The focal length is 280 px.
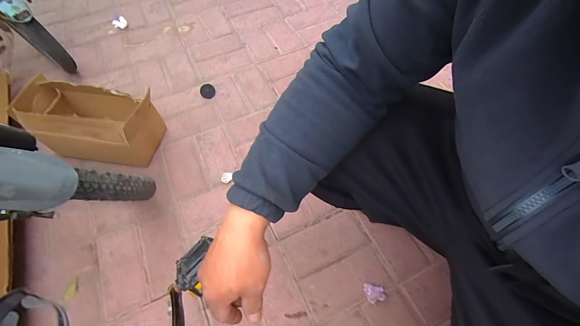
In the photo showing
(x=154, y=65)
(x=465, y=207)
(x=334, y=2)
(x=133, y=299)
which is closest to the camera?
(x=465, y=207)

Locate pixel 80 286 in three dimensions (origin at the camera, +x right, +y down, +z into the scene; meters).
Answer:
(-0.461, 0.272, 0.613)

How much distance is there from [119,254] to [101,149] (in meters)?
0.267

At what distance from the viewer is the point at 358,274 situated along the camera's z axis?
0.634 m

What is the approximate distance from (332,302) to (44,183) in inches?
21.43

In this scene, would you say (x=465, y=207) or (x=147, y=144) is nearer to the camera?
(x=465, y=207)

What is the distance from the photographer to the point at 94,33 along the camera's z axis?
1.069m

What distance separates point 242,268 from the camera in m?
0.307

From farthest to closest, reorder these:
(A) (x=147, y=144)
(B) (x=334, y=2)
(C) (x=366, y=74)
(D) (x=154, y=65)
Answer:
1. (B) (x=334, y=2)
2. (D) (x=154, y=65)
3. (A) (x=147, y=144)
4. (C) (x=366, y=74)

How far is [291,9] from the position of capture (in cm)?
111.3

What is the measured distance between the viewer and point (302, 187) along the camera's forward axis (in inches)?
13.33

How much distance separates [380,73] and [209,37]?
92.3 cm

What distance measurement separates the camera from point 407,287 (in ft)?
2.010

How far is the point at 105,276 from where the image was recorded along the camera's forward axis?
2.046 ft

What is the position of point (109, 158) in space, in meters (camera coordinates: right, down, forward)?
(-0.482, -0.012, 0.747)

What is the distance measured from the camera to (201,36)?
1029 mm

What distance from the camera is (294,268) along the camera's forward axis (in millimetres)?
636

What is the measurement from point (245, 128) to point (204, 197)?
0.779 ft

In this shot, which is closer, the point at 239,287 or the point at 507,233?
the point at 507,233

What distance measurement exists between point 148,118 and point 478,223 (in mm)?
733

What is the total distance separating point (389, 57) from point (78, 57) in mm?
1033

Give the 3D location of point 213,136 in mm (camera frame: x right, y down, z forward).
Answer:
(-219, -75, 798)

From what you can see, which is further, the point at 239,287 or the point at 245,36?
the point at 245,36
